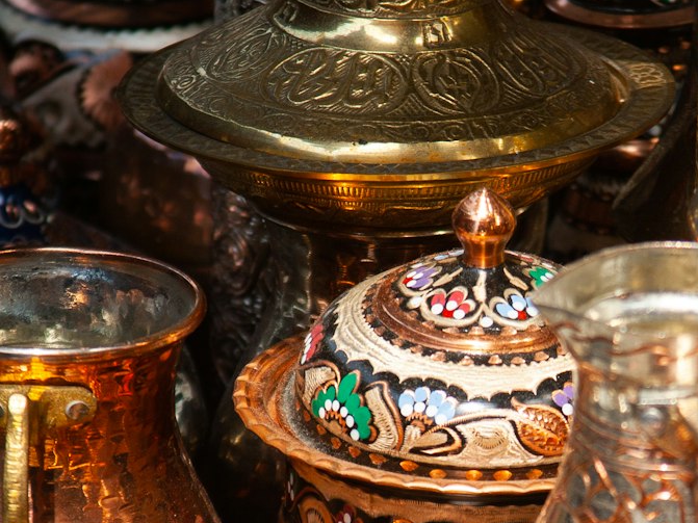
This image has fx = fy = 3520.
What depth does the camera see the engraved brass lid at (x=390, y=73) at?
[A] 2.7ft
[B] 10.7ft
[C] 4.2ft
[D] 6.8ft
[C]
